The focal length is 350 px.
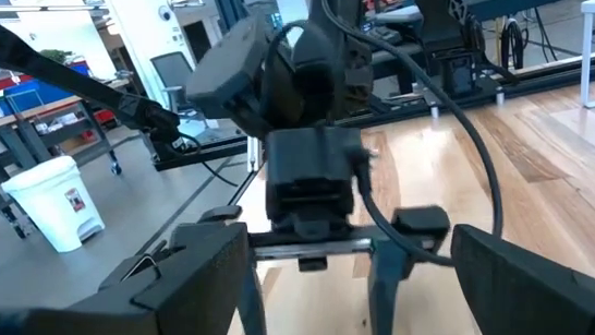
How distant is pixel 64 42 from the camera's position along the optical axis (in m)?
4.566

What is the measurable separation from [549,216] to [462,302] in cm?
12.7

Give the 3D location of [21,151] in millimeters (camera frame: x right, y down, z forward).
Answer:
(-2267, -132, 3026)

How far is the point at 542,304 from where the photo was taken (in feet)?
0.216

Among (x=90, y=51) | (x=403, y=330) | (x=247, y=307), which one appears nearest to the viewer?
(x=247, y=307)

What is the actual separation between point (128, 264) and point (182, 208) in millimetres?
2569

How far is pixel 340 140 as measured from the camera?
0.201m

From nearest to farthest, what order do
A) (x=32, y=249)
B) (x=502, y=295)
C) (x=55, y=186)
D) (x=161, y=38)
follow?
1. (x=502, y=295)
2. (x=55, y=186)
3. (x=32, y=249)
4. (x=161, y=38)

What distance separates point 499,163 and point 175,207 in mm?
2736

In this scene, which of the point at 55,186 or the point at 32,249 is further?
the point at 32,249

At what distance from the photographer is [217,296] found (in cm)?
8.3

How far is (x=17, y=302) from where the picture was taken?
85.77 inches

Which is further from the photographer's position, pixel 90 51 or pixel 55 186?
pixel 90 51

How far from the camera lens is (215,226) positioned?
22.4 cm

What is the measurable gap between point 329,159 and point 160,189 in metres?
3.429

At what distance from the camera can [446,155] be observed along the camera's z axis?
463mm

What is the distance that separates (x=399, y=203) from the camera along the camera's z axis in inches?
15.42

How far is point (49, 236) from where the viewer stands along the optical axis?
8.744 feet

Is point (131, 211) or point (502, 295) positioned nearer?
point (502, 295)

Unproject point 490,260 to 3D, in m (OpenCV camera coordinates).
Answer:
(0.047, 0.022, 0.082)

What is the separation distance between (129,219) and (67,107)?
128.0 centimetres

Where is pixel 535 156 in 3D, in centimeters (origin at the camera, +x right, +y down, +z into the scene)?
(27.5, -1.3, 39.2)

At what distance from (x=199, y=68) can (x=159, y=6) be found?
13.454 ft
